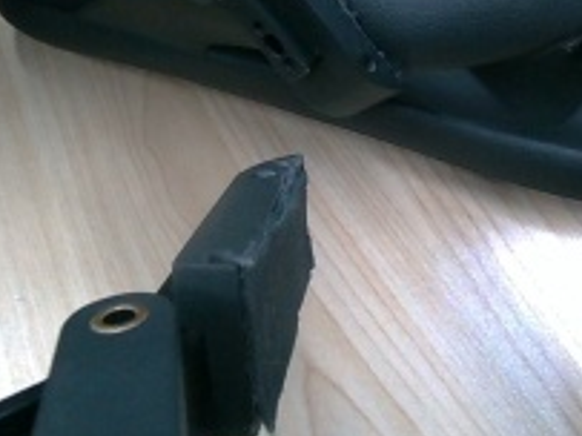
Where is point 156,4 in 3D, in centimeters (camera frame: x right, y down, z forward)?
(-4.0, -6.5, 19.4)

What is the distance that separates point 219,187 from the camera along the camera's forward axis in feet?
0.653

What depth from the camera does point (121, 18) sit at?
0.209 metres

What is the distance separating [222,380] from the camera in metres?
0.074

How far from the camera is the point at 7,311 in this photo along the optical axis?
20.4 centimetres

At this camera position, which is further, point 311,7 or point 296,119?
point 296,119

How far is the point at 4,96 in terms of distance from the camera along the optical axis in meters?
0.253

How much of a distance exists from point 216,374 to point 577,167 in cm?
11.0

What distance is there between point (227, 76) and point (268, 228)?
13.0 cm

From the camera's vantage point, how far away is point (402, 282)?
0.537 feet

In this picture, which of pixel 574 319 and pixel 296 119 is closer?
pixel 574 319

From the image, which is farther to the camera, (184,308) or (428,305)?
(428,305)

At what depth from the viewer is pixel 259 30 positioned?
5.58 inches

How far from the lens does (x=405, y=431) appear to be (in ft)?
0.483

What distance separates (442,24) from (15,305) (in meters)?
0.150

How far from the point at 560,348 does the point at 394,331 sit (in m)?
0.041

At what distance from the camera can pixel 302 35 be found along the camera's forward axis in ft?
0.451

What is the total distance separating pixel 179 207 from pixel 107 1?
71mm

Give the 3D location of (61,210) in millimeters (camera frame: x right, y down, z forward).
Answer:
(-71, -3, 216)

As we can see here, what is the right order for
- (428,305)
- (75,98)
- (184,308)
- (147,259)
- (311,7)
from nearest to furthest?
(184,308) → (311,7) → (428,305) → (147,259) → (75,98)

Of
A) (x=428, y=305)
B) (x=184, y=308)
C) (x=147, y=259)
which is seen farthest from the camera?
(x=147, y=259)

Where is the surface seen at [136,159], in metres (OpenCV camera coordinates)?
(-0.049, -0.020, 0.216)

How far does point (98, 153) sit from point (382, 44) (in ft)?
0.401
